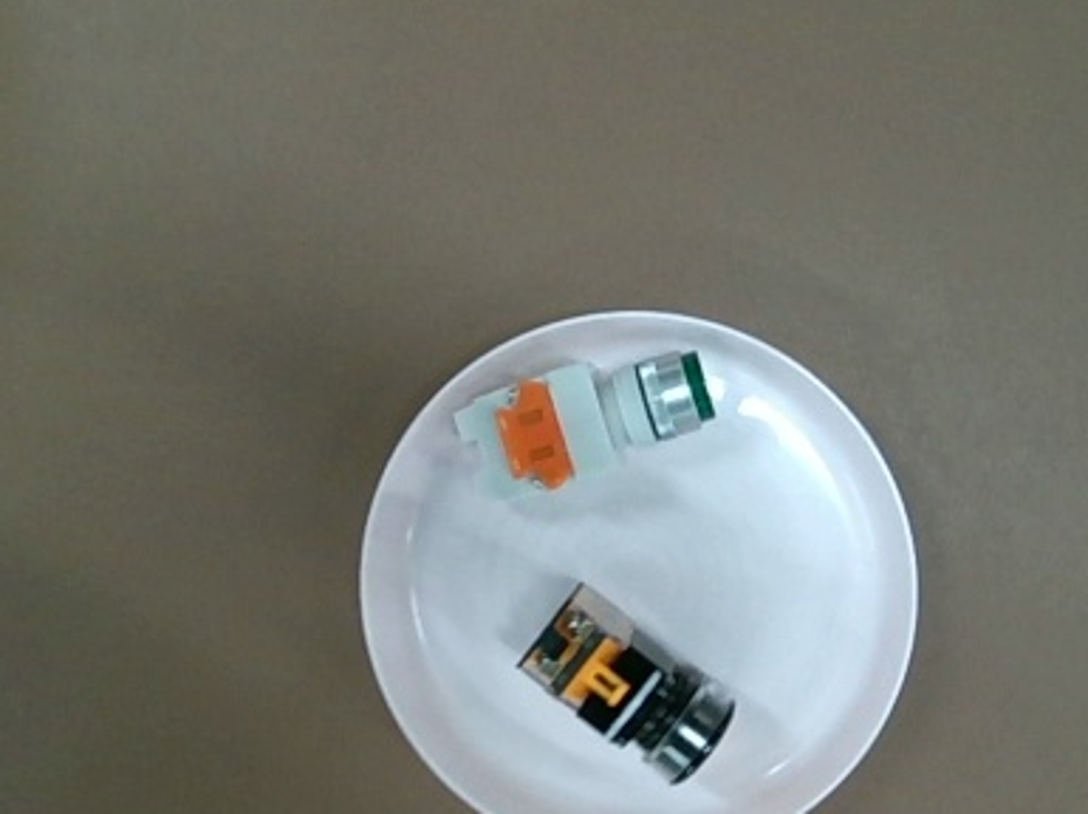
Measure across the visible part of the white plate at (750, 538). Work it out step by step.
Real size ≈ 18.4 cm
Edges: (363, 587), (914, 587)
Size in pixels = 914 - 363 = 551 px
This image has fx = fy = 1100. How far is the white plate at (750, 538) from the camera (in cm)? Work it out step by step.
Depth = focal length × real size / size in pixels = 1100 × 18.4 / 551 = 36.7 cm
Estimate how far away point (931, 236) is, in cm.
35.7
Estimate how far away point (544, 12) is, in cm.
37.0
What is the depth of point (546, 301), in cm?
37.6
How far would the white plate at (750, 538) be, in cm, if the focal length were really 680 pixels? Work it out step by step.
Depth = focal length × real size / size in pixels = 680 × 18.4 / 551 = 22.7 cm
